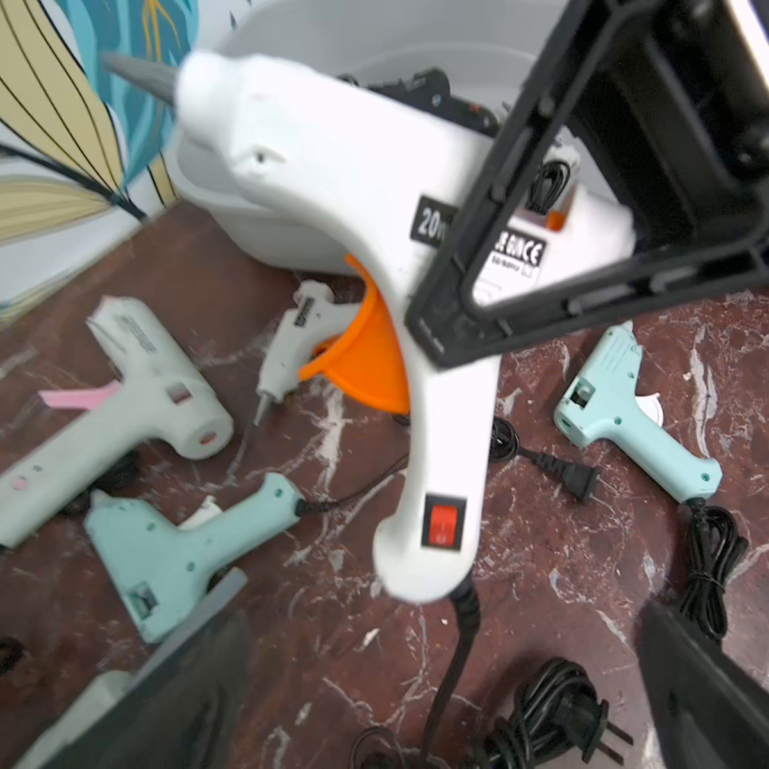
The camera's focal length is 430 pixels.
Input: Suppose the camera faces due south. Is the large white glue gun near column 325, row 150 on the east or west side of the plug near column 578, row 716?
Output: east
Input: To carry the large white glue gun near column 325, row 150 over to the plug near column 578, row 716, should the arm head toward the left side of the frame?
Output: no
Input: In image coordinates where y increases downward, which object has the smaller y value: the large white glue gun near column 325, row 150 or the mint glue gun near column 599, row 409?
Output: the large white glue gun
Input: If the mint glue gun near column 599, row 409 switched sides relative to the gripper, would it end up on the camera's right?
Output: no
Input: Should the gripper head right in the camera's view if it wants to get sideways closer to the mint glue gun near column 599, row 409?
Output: yes
